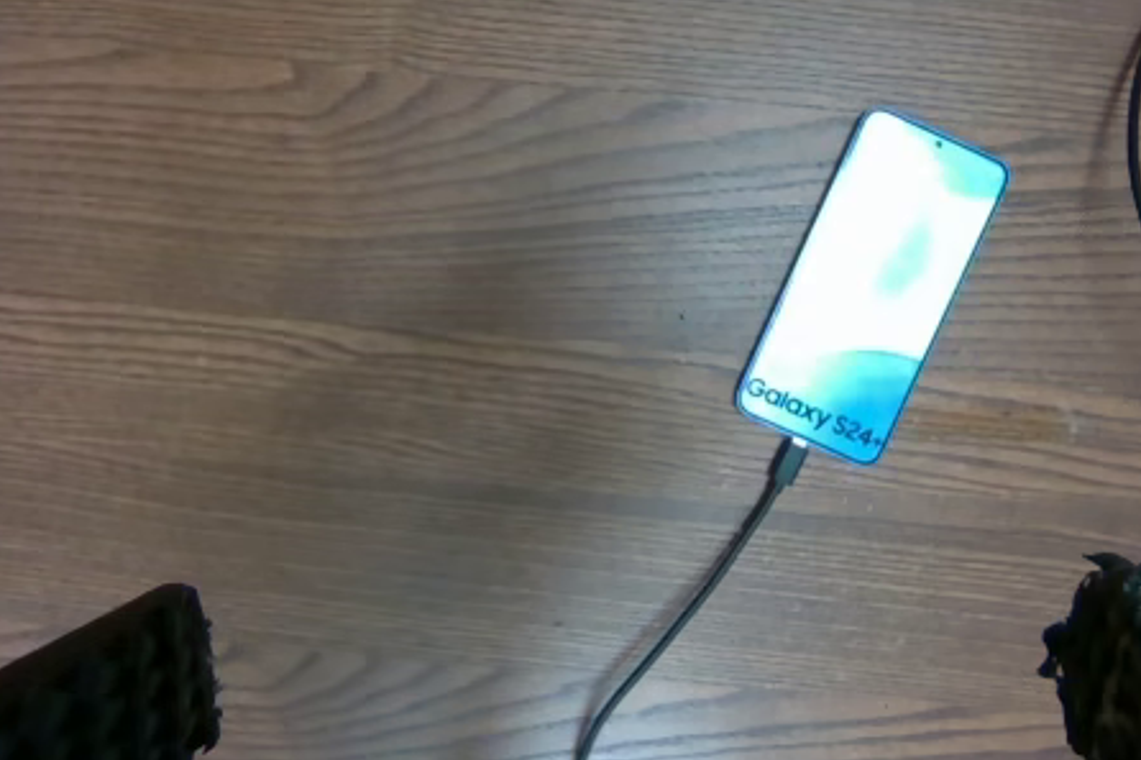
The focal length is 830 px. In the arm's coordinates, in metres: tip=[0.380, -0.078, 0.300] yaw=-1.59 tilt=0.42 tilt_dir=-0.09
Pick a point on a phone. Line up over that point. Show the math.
Phone: at (909, 205)
Spot straight below the gripper: (592, 386)
Gap right in the picture: about 0.148 m
Gap up in the picture: about 0.087 m
Picture right, in the arm's axes = (cos(yaw), sin(yaw)) = (cos(-1.59), sin(-1.59)) = (-0.019, -1.000)
Picture up, in the arm's axes = (-sin(yaw), cos(yaw)) = (1.000, -0.019)
Move = gap right * picture right + gap up * picture up = 0.148 * (-0.019, -1.000) + 0.087 * (1.000, -0.019) = (0.084, -0.150) m
New position = tip + move = (0.380, -0.078) + (0.084, -0.150) = (0.464, -0.228) m
Distance to move = sqrt(0.084^2 + (-0.150)^2) = 0.172 m
Lined up before the move (within 0.02 m)? 0.172 >= 0.02, so no
